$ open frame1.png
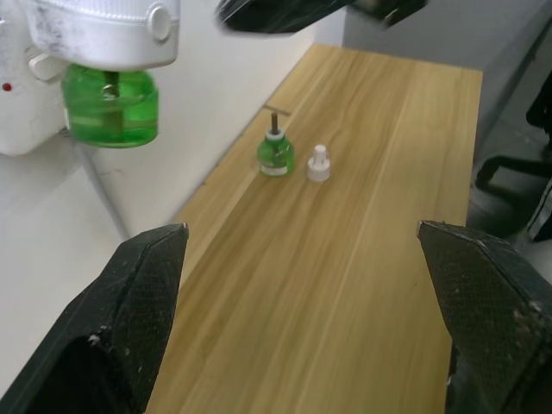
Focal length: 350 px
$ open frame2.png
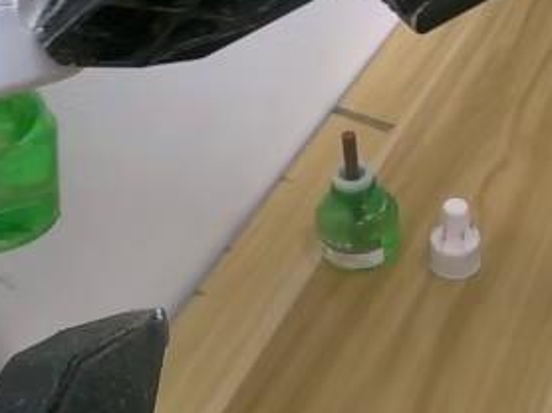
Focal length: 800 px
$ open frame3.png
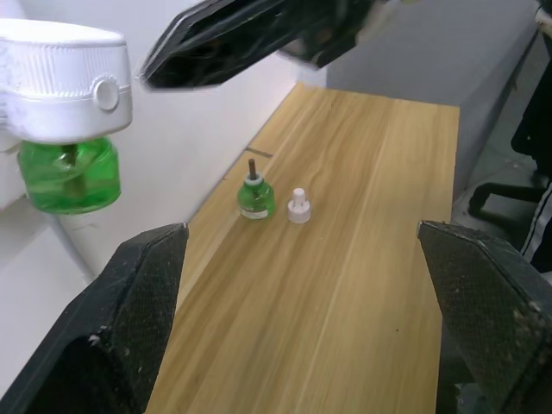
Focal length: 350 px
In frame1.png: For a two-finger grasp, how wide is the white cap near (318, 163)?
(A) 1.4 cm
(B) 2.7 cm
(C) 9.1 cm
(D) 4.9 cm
B
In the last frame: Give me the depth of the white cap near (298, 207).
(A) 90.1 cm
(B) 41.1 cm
B
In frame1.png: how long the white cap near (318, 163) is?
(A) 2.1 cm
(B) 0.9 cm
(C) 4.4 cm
C
